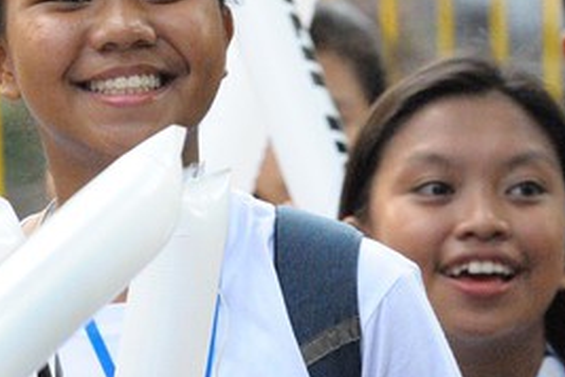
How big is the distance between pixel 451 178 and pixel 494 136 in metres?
0.09

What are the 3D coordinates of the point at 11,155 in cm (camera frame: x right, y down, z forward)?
(-65, -8, 545)

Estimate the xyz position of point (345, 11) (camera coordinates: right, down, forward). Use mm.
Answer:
(149, -414, 5369)

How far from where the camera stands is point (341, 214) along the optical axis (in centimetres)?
368

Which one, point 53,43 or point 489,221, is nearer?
point 53,43

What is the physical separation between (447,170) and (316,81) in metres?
0.75

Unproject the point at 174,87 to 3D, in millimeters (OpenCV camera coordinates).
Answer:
(-134, -125, 2845)

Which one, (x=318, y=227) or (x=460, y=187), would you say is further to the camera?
(x=460, y=187)

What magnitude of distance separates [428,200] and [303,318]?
0.88m

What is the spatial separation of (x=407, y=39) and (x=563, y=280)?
3.63 metres

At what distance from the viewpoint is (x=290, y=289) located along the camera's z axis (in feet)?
8.90

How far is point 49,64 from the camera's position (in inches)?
112

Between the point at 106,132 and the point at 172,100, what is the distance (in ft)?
0.30

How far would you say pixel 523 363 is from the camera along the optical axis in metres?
3.53

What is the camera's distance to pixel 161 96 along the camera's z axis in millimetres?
2829

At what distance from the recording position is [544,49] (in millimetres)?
7391

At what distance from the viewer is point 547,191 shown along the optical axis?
3.56 meters

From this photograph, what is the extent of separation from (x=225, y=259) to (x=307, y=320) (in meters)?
0.14

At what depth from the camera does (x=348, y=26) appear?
17.2 ft

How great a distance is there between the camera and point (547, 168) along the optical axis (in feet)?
11.7

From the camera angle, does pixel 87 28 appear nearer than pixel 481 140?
Yes
